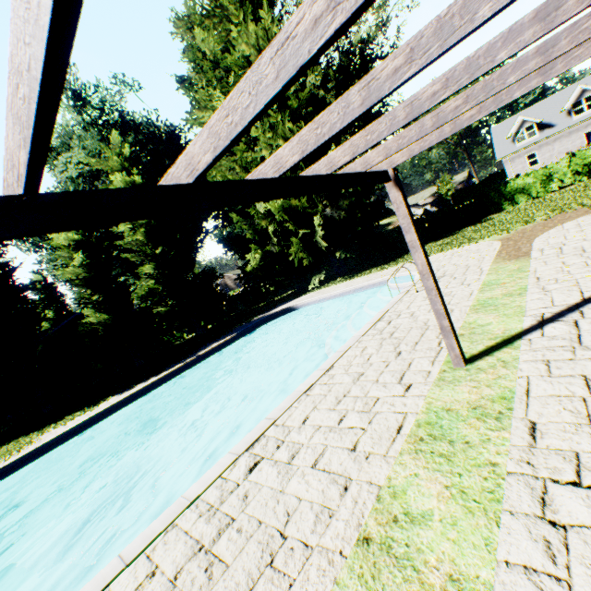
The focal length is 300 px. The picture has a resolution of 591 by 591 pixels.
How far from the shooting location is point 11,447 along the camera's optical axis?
1156 centimetres

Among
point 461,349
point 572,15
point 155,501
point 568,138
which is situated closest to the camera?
point 572,15

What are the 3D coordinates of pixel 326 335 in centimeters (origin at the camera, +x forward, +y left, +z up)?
(1647, -172, -224)

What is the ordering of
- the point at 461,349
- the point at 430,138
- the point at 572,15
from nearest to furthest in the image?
the point at 572,15 < the point at 430,138 < the point at 461,349

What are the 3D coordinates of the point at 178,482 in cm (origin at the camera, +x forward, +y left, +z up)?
(930, 368, -588)

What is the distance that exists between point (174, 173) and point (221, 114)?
568mm

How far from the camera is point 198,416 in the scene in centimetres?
1373

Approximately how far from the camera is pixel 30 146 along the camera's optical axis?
98 cm

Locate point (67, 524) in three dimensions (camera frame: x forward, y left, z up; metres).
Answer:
(9.82, 7.56, -7.63)

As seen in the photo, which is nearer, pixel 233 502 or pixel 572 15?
pixel 572 15

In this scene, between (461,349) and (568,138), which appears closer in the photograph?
(461,349)

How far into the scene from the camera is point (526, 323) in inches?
189

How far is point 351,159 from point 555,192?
2456cm

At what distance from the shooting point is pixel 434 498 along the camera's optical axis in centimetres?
258

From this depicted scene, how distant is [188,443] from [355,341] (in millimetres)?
8431

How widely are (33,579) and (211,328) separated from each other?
1841cm

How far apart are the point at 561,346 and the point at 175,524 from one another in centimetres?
538

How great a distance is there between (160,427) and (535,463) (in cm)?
1380

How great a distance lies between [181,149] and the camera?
3509cm

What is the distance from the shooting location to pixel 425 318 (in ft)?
22.7

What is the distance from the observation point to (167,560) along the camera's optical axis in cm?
311

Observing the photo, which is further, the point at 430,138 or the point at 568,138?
the point at 568,138

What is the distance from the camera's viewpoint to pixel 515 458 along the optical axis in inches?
103
